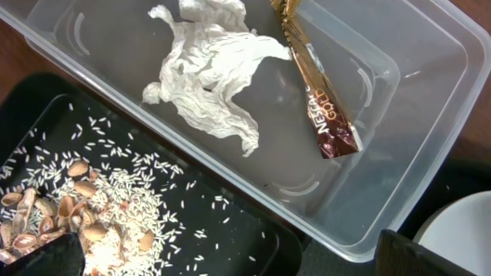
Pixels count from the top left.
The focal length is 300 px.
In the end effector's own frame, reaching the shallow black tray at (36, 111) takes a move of 174 millimetres to the left, 21 millimetres down and 180 millimetres forward.
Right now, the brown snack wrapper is 204 millimetres from the gripper tips.
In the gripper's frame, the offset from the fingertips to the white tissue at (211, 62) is 17 millimetres to the left, 21 millimetres up and 179 millimetres forward.
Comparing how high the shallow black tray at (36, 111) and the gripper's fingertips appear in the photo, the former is higher.
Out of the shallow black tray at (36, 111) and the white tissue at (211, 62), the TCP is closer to the white tissue.
